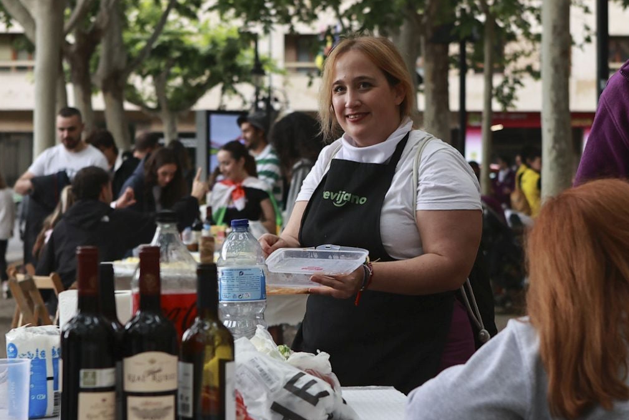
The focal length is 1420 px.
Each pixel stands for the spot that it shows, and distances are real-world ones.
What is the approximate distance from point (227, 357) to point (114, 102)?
2680cm

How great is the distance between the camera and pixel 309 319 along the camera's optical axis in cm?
478

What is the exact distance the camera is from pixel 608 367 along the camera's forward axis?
8.74 ft

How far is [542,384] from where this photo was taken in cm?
273

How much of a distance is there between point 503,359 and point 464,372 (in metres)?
0.10

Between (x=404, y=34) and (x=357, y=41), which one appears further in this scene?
(x=404, y=34)

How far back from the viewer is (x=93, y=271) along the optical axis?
269 centimetres

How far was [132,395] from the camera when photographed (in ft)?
8.72

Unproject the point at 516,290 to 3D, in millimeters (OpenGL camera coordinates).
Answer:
(2447, -973, -17161)

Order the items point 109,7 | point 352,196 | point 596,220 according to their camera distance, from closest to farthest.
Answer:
point 596,220, point 352,196, point 109,7

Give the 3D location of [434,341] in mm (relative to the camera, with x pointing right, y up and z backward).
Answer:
(392, -428, -4615)

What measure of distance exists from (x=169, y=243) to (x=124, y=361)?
2.02 meters

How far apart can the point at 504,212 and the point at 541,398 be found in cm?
1833

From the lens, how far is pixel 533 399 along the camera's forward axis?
2.73 meters

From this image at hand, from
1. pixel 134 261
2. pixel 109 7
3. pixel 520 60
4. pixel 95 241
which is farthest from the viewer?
pixel 520 60

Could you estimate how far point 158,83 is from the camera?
4599 cm

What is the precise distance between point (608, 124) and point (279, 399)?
1.31 meters

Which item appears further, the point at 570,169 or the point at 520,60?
the point at 520,60

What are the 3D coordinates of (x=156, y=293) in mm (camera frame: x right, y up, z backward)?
(-297, -157, -2670)

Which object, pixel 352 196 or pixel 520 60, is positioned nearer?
pixel 352 196

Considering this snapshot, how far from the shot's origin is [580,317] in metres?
2.67

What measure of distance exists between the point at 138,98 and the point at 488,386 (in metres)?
48.7

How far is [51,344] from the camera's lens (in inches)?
144
